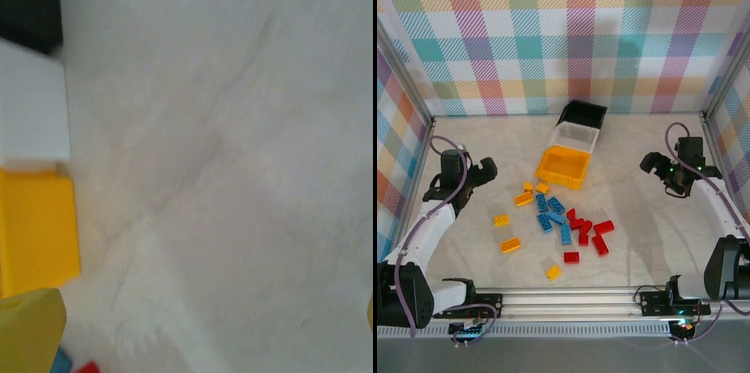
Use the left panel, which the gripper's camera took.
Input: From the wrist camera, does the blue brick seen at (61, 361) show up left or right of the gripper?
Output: It's left for the blue brick seen at (61, 361).
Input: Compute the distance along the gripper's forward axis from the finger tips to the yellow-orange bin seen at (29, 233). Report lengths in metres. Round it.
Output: About 0.15 metres.
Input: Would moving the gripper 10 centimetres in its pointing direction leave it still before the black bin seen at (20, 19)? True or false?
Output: true
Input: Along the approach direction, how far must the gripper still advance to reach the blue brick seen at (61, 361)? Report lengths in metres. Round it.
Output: 0.13 metres from the fingertips.
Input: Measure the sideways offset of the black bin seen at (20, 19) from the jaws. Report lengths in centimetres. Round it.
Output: Just about 18 centimetres to the left.
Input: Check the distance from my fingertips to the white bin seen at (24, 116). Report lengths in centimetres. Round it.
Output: Roughly 27 centimetres.
